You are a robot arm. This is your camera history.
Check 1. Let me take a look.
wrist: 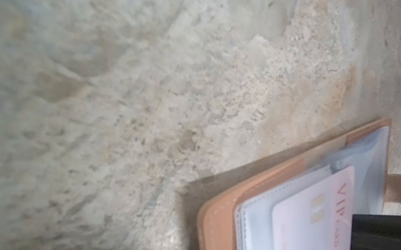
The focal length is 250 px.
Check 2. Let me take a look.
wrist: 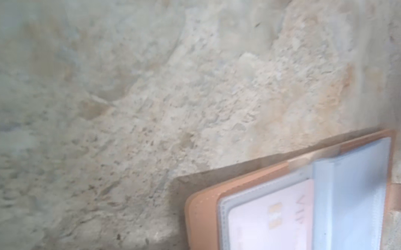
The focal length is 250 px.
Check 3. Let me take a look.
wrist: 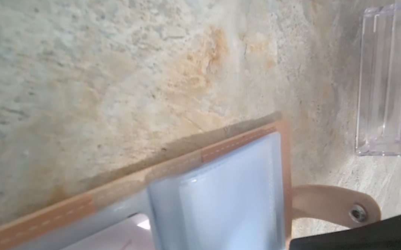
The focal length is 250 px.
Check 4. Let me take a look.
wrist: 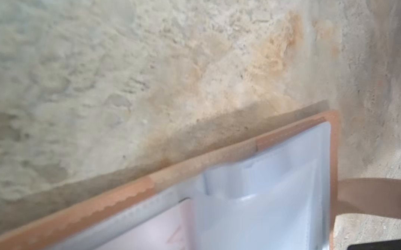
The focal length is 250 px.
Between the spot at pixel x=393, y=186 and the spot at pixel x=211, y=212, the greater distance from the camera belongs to the spot at pixel x=393, y=186.
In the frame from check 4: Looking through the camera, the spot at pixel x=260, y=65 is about 9.6 cm away.
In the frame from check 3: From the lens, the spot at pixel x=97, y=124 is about 7.7 cm away.
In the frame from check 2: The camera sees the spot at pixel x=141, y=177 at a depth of 8.9 cm.
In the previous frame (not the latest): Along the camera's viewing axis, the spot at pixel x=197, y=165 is 9.9 cm out.
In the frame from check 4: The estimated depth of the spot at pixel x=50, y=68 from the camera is 6.1 cm.
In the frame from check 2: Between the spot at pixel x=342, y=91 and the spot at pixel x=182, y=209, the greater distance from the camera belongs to the spot at pixel x=342, y=91.
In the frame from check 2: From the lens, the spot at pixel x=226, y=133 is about 10.4 cm away.
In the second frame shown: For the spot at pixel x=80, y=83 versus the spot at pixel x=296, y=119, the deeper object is the spot at pixel x=296, y=119.
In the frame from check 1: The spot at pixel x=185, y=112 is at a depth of 7.4 cm.
